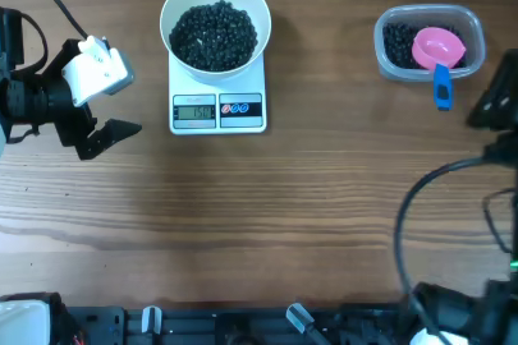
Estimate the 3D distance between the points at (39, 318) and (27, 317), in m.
0.03
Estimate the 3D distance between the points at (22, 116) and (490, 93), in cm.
48.0
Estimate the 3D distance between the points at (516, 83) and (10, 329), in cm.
53.2
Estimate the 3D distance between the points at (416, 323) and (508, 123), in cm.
30.7
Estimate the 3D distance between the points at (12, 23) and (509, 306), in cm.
54.9
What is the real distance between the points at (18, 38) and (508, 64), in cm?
49.7
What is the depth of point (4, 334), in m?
0.56
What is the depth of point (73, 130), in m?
0.69
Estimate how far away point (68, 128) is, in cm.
69.9
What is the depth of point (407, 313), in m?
0.70
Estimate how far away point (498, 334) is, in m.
0.48
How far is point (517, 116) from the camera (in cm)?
49.7
